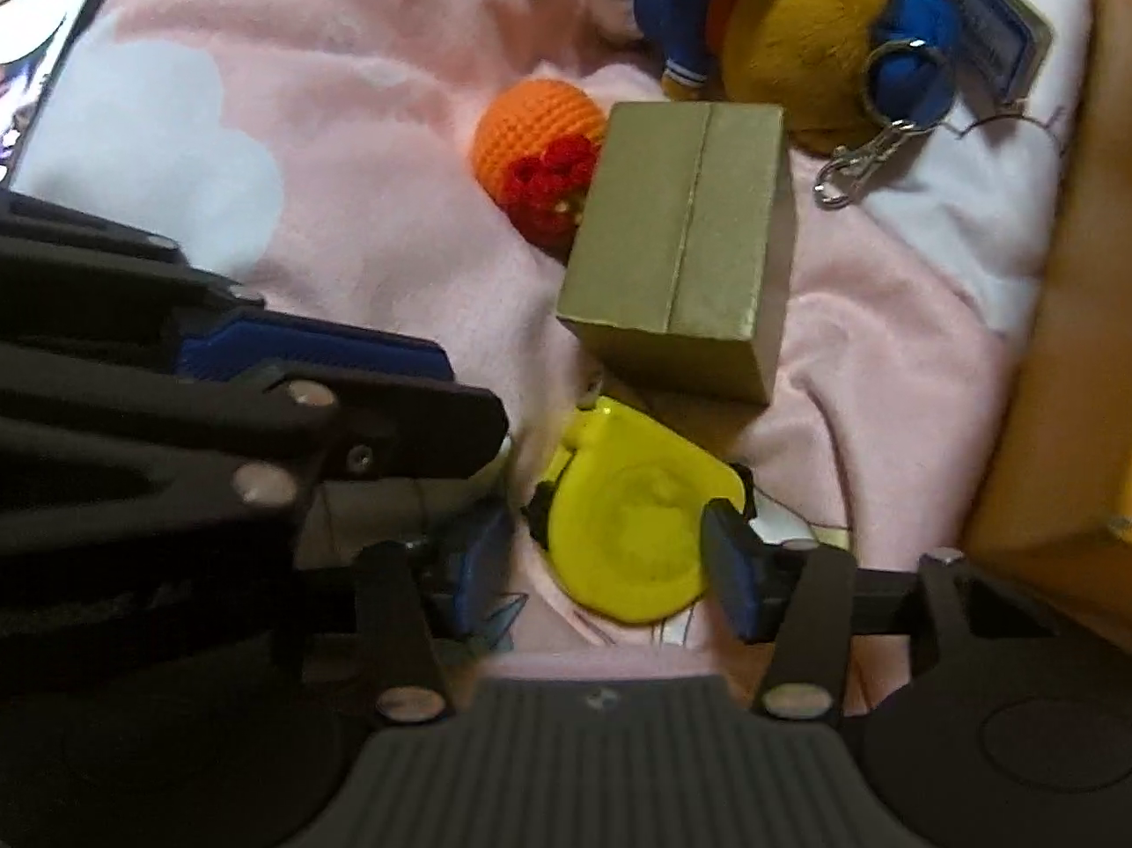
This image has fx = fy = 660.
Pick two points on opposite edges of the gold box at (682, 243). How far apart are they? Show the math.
Actual span ~ 7.3 cm
Edges: (656, 389), (708, 102)
Span in the image = sqrt((708 - 656)**2 + (389 - 102)**2) = 292 px
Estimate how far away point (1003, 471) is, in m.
0.143
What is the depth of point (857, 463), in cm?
16.4
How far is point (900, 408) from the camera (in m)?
0.167
